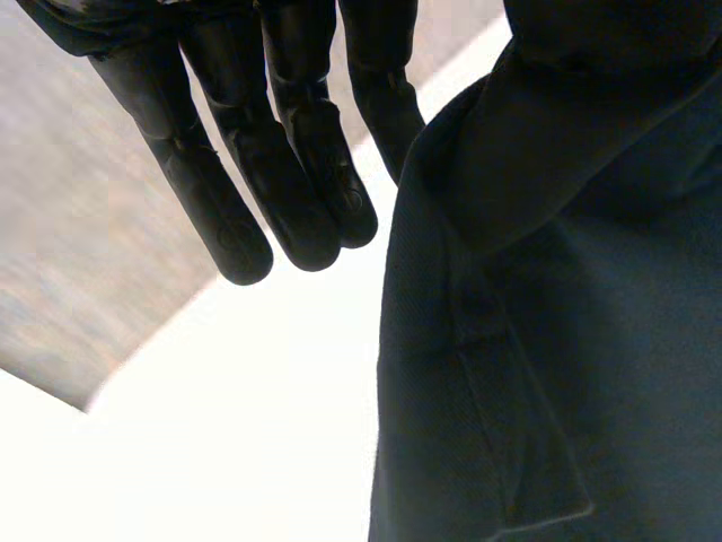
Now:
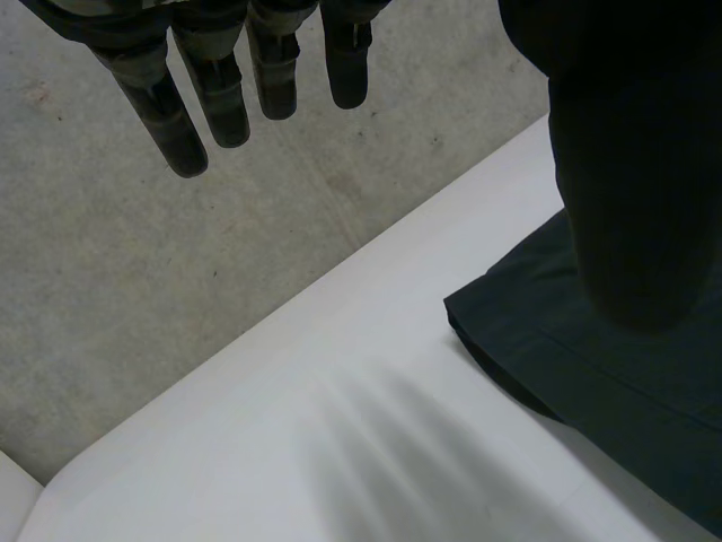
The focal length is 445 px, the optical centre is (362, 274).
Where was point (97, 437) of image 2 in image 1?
[119, 367]
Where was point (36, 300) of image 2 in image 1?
[35, 258]
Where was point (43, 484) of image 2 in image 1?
[82, 409]
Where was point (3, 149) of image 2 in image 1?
out of view
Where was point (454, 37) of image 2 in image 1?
out of view
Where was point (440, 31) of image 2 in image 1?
out of view
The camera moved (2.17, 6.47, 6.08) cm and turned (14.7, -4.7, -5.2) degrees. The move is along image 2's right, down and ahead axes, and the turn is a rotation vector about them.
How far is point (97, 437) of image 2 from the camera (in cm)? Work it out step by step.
In image 1: (119, 367)
Lens distortion: small
Without the rotation = (119, 367) rotated by (-14.7, 4.7, 5.2) degrees = (134, 466)
Disparity in x = 134 − 97 = 37 px
Pixels from centre = 134 − 362 = -228 px
Depth = (focal length × move right − pixels from centre × move ahead) / disparity = (445 × 2.17 − (-228) × 6.08) / 37 = (965.65 − (-1386.24)) / 37 = 2351.89 / 37 = 63.6 cm
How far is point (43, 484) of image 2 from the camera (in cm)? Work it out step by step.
In image 1: (82, 409)
Lens distortion: small
Without the rotation = (82, 409) rotated by (-14.7, 4.7, 5.2) degrees = (87, 509)
Disparity in x = 87 − 43 = 44 px
Pixels from centre = 87 − 362 = -275 px
Depth = (focal length × move right − pixels from centre × move ahead) / disparity = (445 × 2.17 − (-275) × 6.08) / 44 = (965.65 − (-1672)) / 44 = 2637.65 / 44 = 59.9 cm
